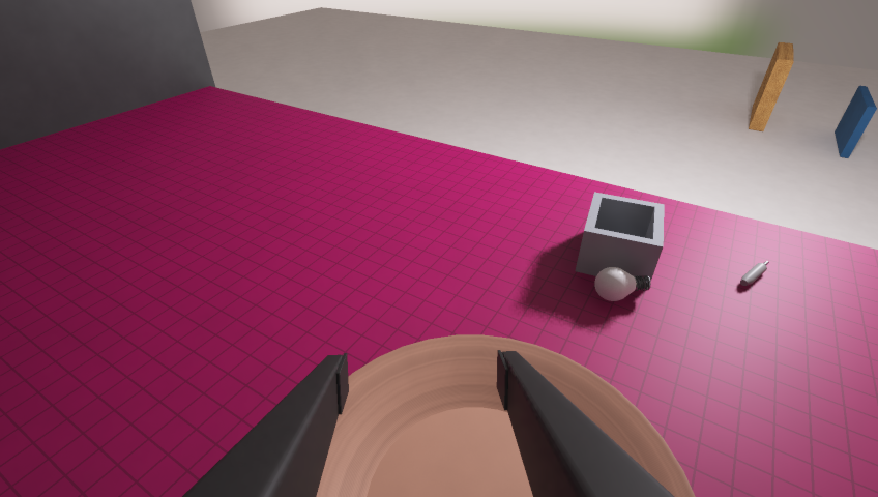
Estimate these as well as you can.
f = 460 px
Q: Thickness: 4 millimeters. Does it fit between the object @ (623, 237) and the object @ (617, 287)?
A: Yes.
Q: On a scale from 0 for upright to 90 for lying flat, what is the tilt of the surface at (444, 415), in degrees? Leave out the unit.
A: 88
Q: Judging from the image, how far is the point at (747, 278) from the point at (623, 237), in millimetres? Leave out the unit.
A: 129
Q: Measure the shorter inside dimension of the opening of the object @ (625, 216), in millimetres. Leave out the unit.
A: 51
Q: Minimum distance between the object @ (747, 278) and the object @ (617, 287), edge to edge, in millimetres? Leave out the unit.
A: 97
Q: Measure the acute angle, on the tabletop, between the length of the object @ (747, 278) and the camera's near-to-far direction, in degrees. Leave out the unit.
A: 52
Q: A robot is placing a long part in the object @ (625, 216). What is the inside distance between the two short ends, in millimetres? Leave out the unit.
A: 61
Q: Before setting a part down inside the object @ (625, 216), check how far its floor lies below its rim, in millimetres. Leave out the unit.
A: 40
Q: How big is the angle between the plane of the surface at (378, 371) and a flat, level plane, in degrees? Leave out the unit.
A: 25
